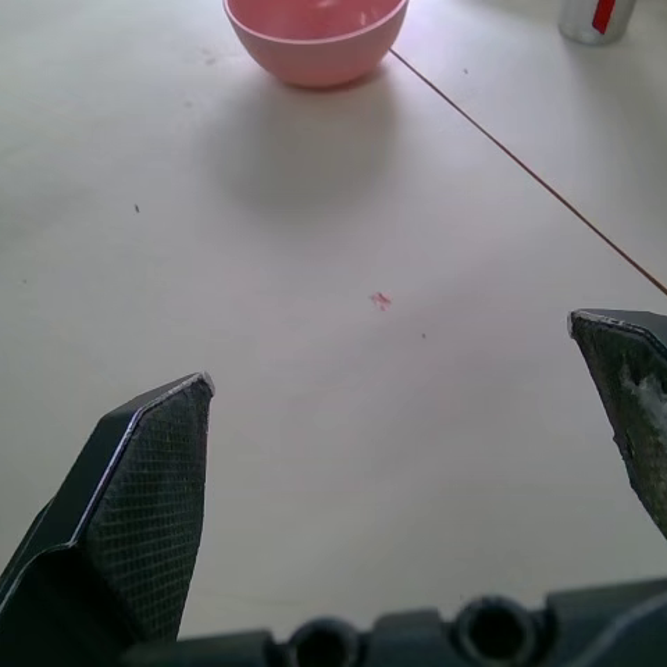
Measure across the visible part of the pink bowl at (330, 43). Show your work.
Actual size: about 9.9 cm
Edge pixels: (243, 43), (392, 43)
Size in the image = 392 - 243 = 149 px
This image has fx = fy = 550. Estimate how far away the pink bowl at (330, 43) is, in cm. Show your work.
Depth = focal length * actual size / size in the image = 550 * 9.9 / 149 = 36.5 cm
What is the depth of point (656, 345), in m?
0.074
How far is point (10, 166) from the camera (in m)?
0.374
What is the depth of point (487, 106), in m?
0.361
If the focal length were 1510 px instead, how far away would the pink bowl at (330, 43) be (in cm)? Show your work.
Depth = focal length * actual size / size in the image = 1510 * 9.9 / 149 = 100.3 cm
